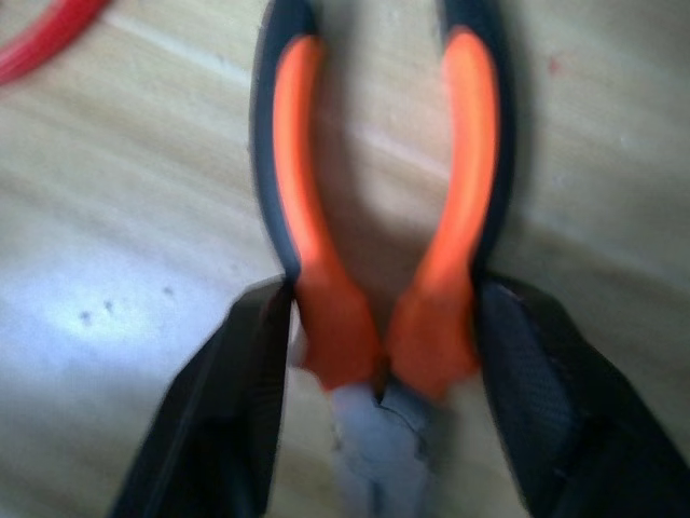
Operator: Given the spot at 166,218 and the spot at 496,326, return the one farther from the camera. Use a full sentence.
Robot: Depth comparison of the spot at 166,218 and the spot at 496,326: the farther is the spot at 166,218.
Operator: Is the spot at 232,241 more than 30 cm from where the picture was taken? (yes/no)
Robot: No
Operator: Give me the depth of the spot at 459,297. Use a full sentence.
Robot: The camera is separated from the spot at 459,297 by 9.0 cm.
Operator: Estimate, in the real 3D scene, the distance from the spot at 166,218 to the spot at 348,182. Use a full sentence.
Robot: Taking depth into account, the spot at 166,218 and the spot at 348,182 are 4.8 cm apart.
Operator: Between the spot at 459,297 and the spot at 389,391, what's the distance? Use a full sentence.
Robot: In the real scene, the spot at 459,297 and the spot at 389,391 are separated by 2.6 cm, point to point.
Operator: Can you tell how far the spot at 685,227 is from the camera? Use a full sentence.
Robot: The distance between the lens and the spot at 685,227 is 9.8 cm.
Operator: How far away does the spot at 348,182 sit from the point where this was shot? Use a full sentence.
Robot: From the viewpoint of this photo, the spot at 348,182 is 9.9 cm away.
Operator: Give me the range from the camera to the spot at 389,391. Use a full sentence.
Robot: The z-distance from the camera to the spot at 389,391 is 9.5 cm.
